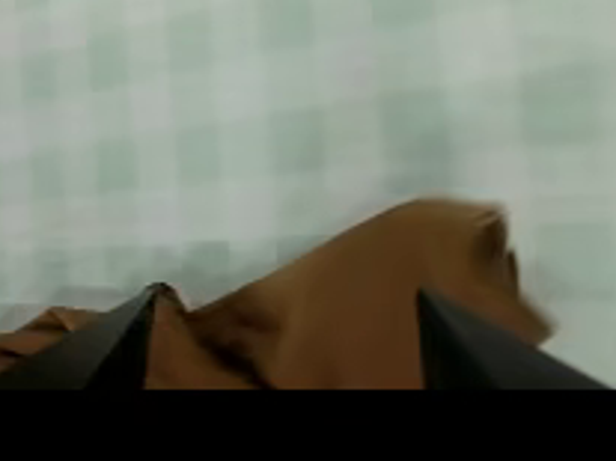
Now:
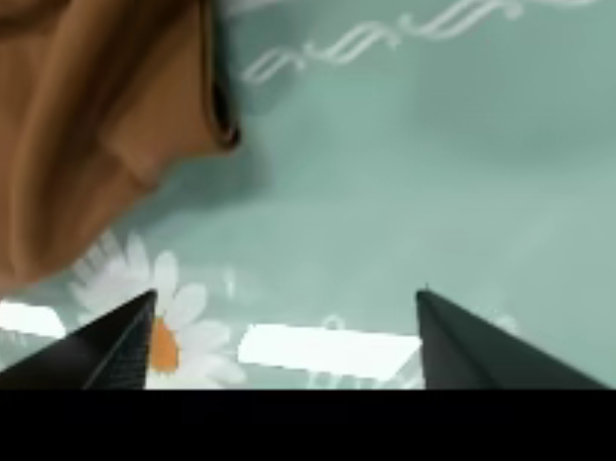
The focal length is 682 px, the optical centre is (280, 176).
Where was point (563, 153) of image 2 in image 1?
out of view
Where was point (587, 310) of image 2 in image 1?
out of view
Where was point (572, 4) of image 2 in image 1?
out of view
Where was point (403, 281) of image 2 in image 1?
out of view
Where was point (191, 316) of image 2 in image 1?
out of view
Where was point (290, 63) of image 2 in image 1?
out of view
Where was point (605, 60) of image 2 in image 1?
out of view
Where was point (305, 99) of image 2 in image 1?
out of view
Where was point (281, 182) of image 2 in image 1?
out of view
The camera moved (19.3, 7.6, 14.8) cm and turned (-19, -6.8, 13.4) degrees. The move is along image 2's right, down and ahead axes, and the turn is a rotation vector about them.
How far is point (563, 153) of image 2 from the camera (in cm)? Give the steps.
Match in image 1: out of view, so can't triangulate
Depth ≈ 18.5 cm
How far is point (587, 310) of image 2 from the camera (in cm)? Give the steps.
Match in image 1: out of view, so can't triangulate
Depth ≈ 19.5 cm
